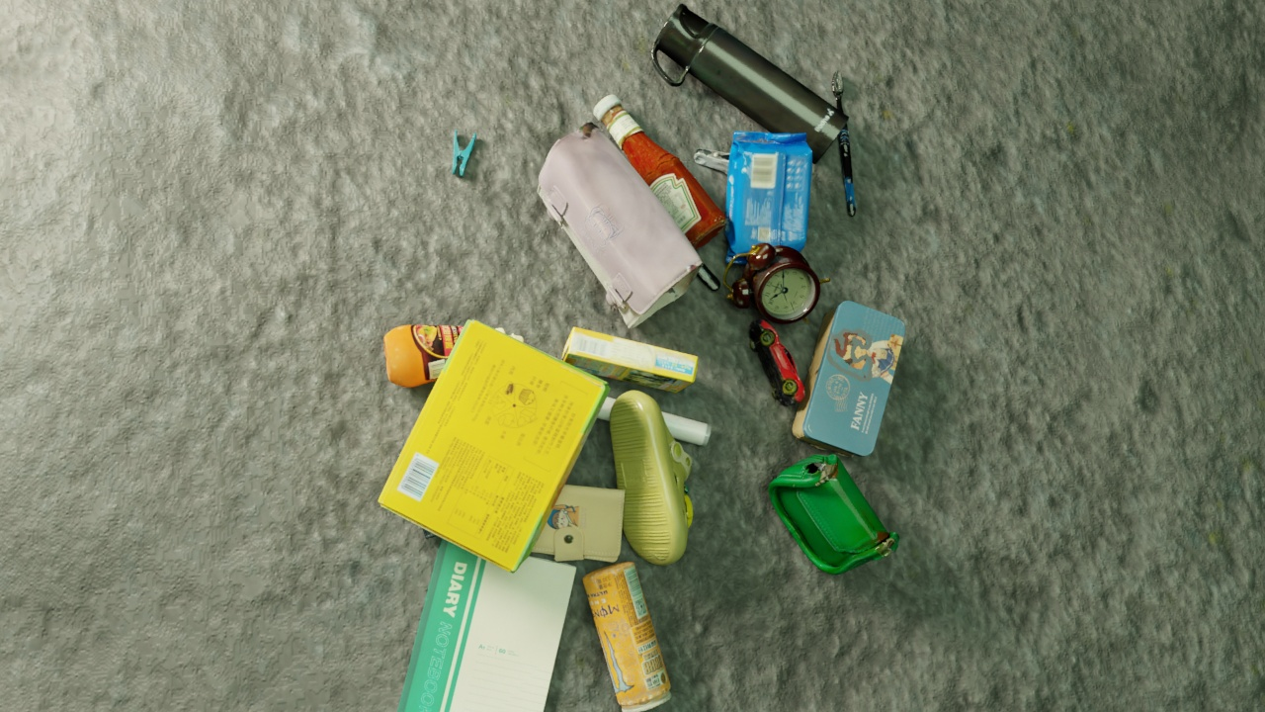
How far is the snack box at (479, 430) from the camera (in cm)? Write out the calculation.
Edge pixels: (541, 350), (445, 540)
True size across the line of sight ≈ 21.6 cm
Apparent size = √((541 − 445)² + (540 − 350)²) = 213 px
Focal length ≈ 910 px
Distance = focal length × true size ÷ apparent size = 910 × 21.6 ÷ 213 = 92.3 cm
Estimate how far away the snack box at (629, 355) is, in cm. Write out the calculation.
Edge pixels: (564, 346), (695, 377)
True size across the line of sight ≈ 14.8 cm
Apparent size = √((695 − 564)² + (377 − 346)²) = 135 px
Distance = focal length × true size ÷ apparent size = 910 × 14.8 ÷ 135 = 99.8 cm
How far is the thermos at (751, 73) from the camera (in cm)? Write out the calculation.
Edge pixels: (665, 26), (836, 140)
True size across the line of sight ≈ 24.7 cm
Apparent size = √((836 − 665)² + (140 − 26)²) = 206 px
Distance = focal length × true size ÷ apparent size = 910 × 24.7 ÷ 206 = 109.1 cm
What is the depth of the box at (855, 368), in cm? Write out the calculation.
Edge pixels: (873, 309), (830, 450)
True size across the line of sight ≈ 17.0 cm
Apparent size = √((873 − 830)² + (450 − 309)²) = 147 px
Distance = focal length × true size ÷ apparent size = 910 × 17.0 ÷ 147 = 105.2 cm
